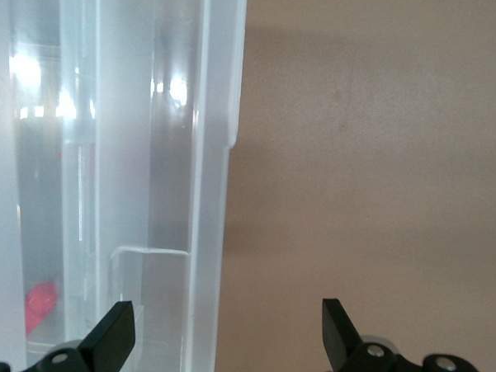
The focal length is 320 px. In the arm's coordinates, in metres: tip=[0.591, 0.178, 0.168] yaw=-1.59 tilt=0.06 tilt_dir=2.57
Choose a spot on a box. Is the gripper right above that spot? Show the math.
Box: at (218, 155)
Where the gripper would land: (242, 221)
Gap right in the picture: about -0.005 m
Gap up in the picture: about 0.076 m
Picture right, in the arm's axes = (cos(yaw), sin(yaw)) = (cos(-1.59), sin(-1.59)) = (-0.019, -1.000)
Picture up, in the arm's axes = (-sin(yaw), cos(yaw)) = (1.000, -0.019)
Move = gap right * picture right + gap up * picture up = -0.005 * (-0.019, -1.000) + 0.076 * (1.000, -0.019) = (0.076, 0.004) m
New position = tip + move = (0.591, 0.178) + (0.076, 0.004) = (0.667, 0.182) m
Distance to move = sqrt(0.076^2 + 0.004^2) = 0.076 m
Lined up (within 0.02 m)? 0.076 >= 0.02, so no
